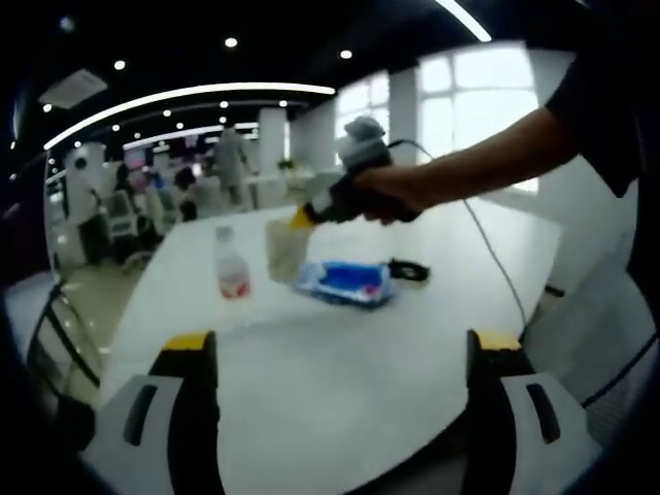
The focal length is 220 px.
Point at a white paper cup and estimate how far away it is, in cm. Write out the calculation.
Position in the image: (287, 244)
Edges: (266, 250), (306, 250)
Size in pixels = 306 − 266 = 40 px
Real size ≈ 6.0 cm
Distance = focal length × real size ÷ size in pixels = 220 × 6.0 ÷ 40 = 33.0 cm
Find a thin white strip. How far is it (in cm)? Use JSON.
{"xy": [228, 87], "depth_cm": 308.3}
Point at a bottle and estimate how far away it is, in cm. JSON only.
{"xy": [232, 272], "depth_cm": 28.9}
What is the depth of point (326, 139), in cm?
492.6
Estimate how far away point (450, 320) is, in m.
0.340
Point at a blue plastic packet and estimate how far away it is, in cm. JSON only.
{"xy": [337, 283], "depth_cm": 43.7}
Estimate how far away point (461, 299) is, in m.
0.395
